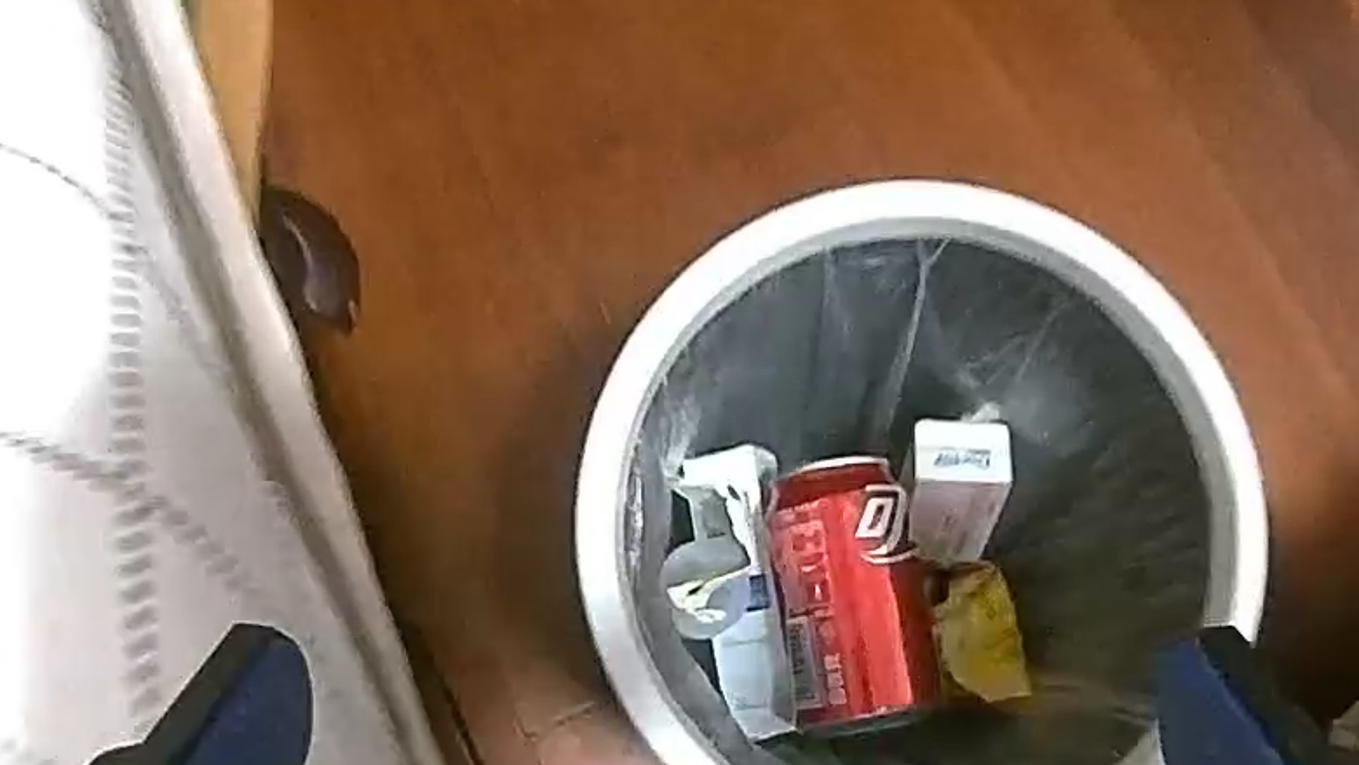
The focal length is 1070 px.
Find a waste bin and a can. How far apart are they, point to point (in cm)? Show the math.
Waste bin: pixel (851, 318), depth ≈ 44.0 cm
Can: pixel (851, 593), depth ≈ 41.3 cm
Gap across the image ≈ 10.9 cm
Depth gap = 44.0 - 41.3 = 2.7 cm
Total distance = sqrt(gap across the image^2 + depth gap^2) = sqrt(10.9^2 + 2.7^2) = 11.2 cm
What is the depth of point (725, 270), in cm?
37.0
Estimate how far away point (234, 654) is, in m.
0.10
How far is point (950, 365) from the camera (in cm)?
47.0
